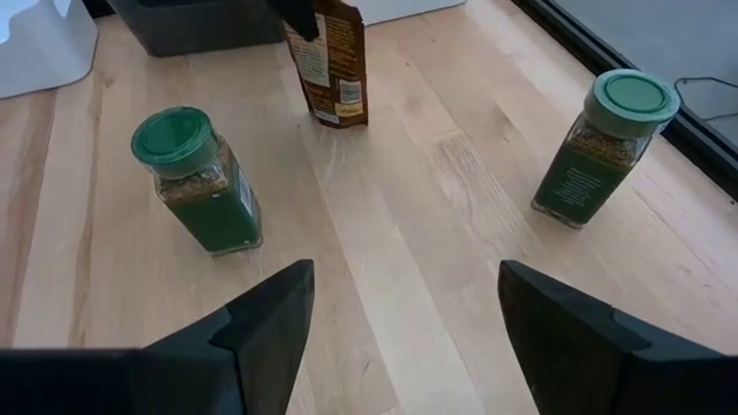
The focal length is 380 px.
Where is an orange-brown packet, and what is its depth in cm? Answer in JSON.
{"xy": [329, 58], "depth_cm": 29.6}
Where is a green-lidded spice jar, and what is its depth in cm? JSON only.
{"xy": [631, 103], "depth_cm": 20.3}
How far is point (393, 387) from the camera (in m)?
0.23
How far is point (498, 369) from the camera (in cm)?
23.0
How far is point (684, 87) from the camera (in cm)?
157.6
